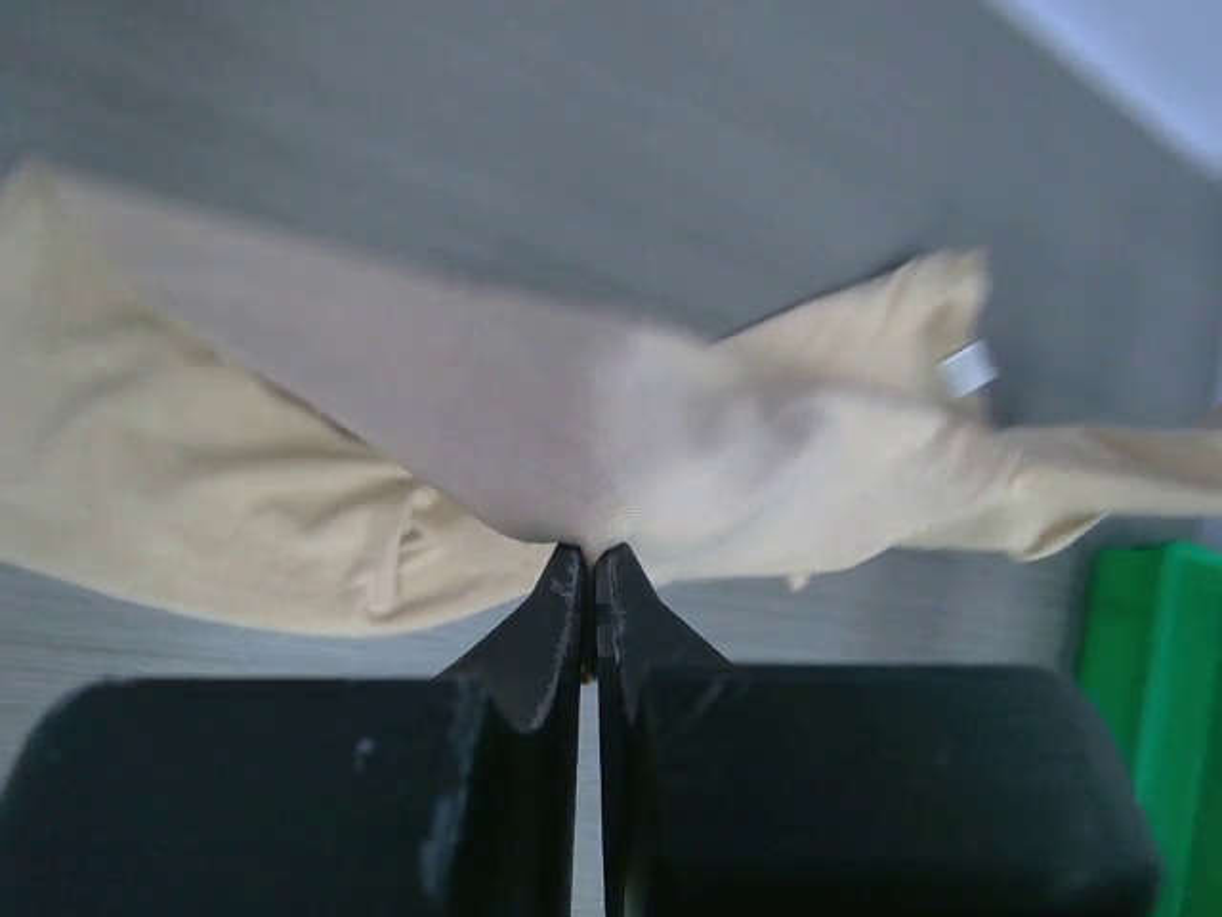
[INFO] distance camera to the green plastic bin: 57.9 cm
